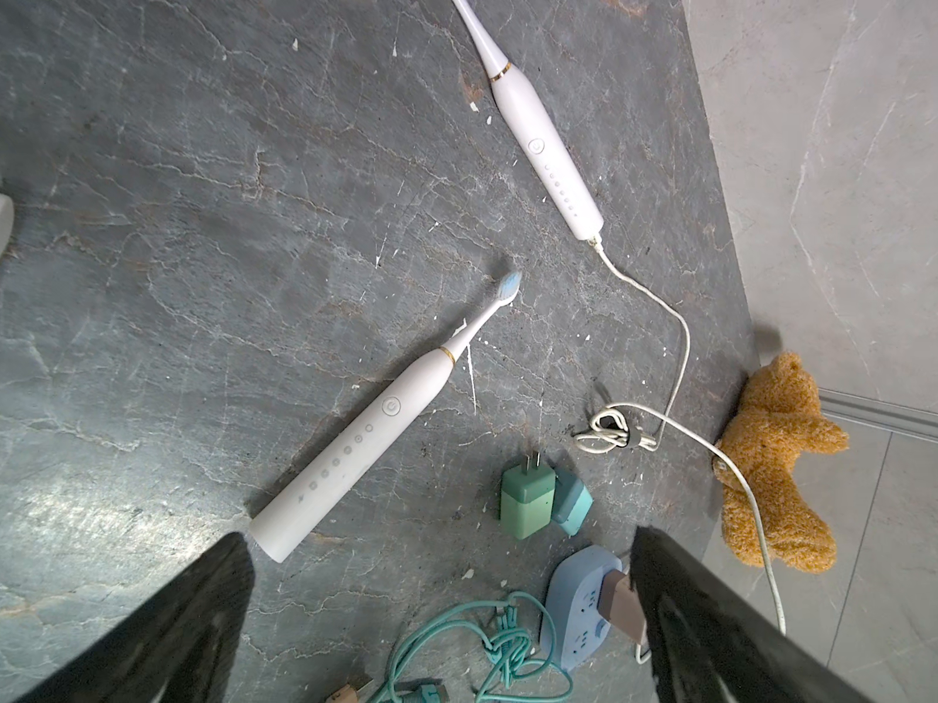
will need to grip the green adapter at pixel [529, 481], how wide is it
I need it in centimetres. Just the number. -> 4.4
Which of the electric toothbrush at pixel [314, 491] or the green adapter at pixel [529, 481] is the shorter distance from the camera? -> electric toothbrush
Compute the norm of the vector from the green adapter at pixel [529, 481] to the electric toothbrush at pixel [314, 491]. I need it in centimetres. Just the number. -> 17.5
